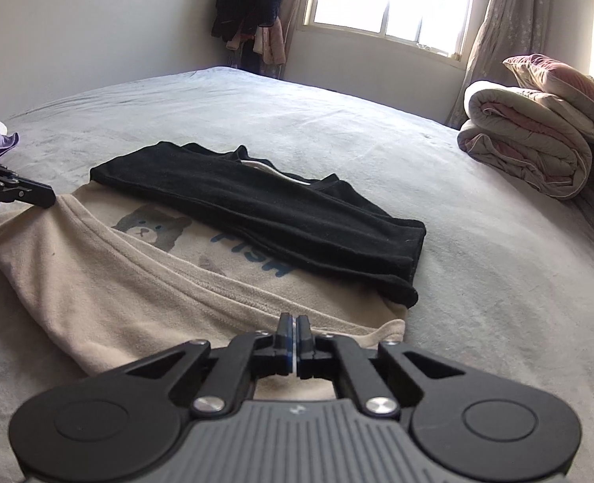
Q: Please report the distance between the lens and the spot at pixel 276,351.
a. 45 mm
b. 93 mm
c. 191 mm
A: b
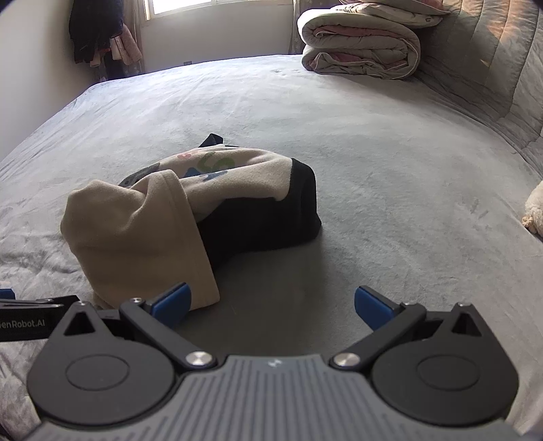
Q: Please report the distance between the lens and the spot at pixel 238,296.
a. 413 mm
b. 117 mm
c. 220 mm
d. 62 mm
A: c
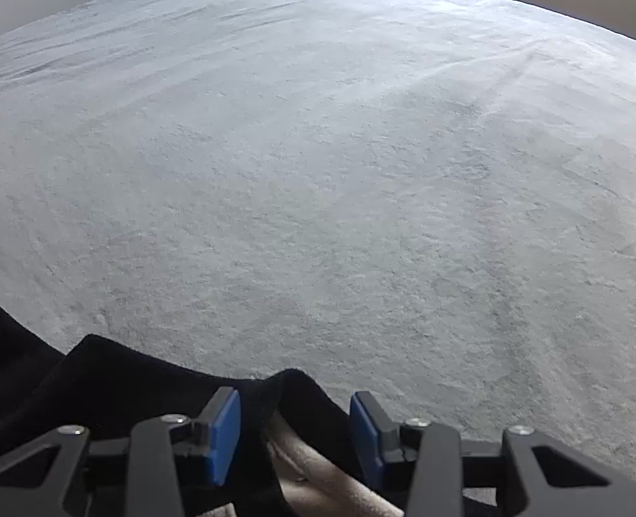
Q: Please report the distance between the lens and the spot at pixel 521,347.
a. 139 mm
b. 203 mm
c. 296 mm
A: b
